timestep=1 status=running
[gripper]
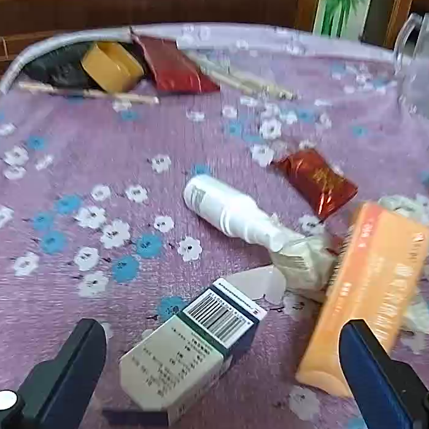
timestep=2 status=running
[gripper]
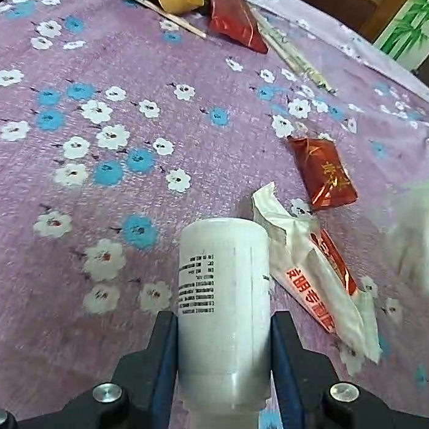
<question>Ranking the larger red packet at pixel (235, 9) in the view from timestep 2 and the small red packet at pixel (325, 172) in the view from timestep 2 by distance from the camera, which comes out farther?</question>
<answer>The larger red packet, I'd say.</answer>
